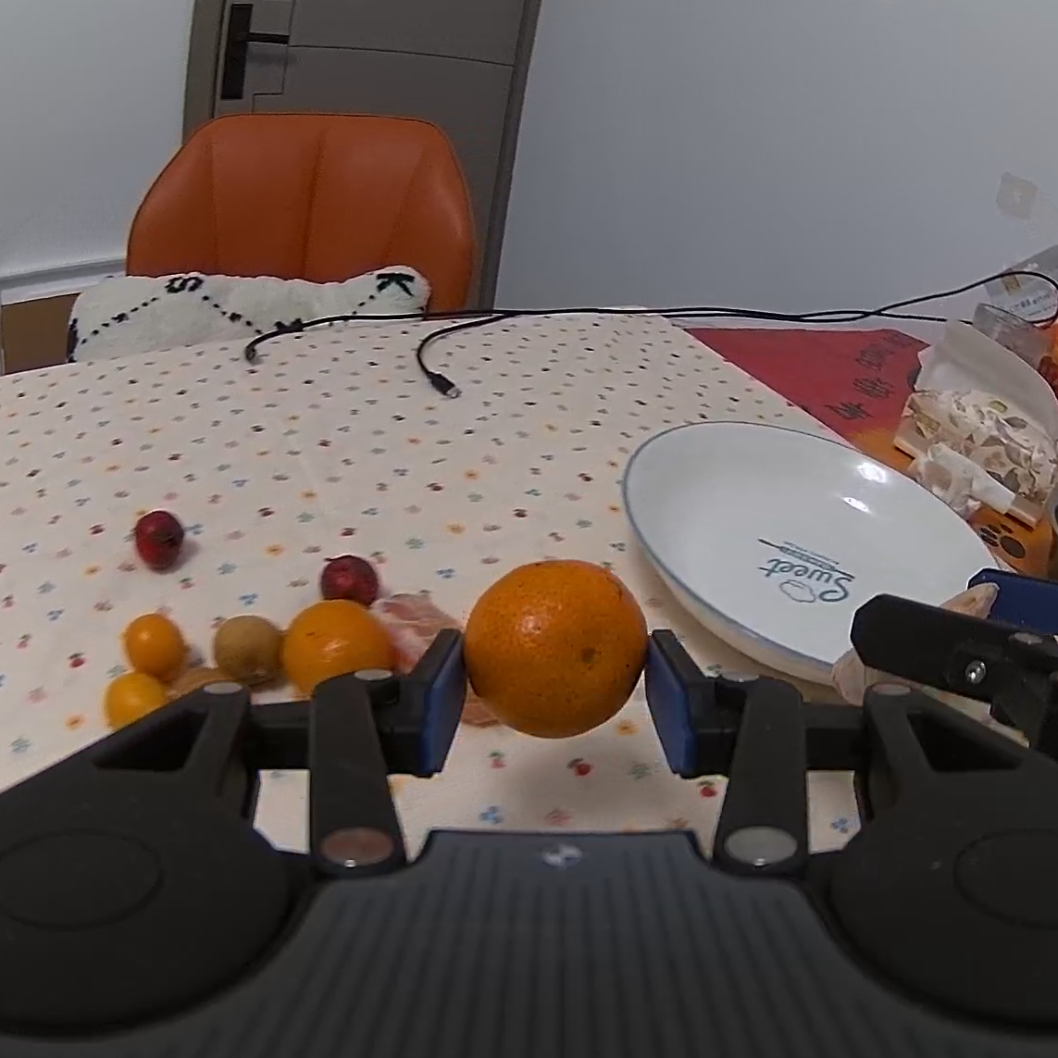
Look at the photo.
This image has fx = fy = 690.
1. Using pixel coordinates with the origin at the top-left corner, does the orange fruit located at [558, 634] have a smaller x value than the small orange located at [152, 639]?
no
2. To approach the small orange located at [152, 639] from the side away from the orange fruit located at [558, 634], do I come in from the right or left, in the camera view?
left
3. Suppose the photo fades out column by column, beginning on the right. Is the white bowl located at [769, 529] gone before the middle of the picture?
yes
